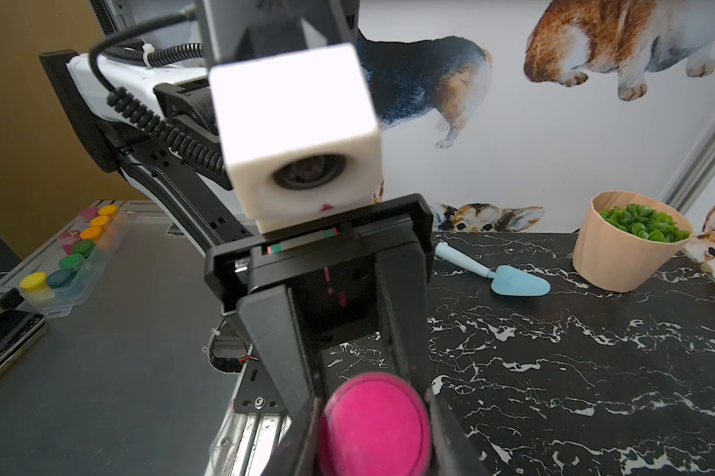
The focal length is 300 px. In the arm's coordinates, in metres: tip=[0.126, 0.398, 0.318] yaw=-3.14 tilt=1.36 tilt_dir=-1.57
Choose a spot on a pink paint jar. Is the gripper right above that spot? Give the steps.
Pink paint jar: at (375, 430)
Where the gripper would land: (378, 413)
Gap right in the image ~ -0.001 m
Gap up in the image ~ -0.012 m
Image right, in the arm's axes = (cos(yaw), sin(yaw)) = (cos(-3.14), sin(-3.14)) = (-1.000, -0.002)
Image up, in the arm's axes = (-sin(yaw), cos(yaw)) = (0.002, -1.000)
Move = gap right * image right + gap up * image up = -0.001 * (-1.000, -0.002) + (-0.012) * (0.002, -1.000) = (0.001, 0.012) m
New position = tip + move = (0.126, 0.398) + (0.001, 0.012) = (0.127, 0.410) m
Distance to move = sqrt(0.001**2 + 0.012**2) = 0.012 m
Lined up (within 0.02 m)? 0.012 < 0.02, so yes
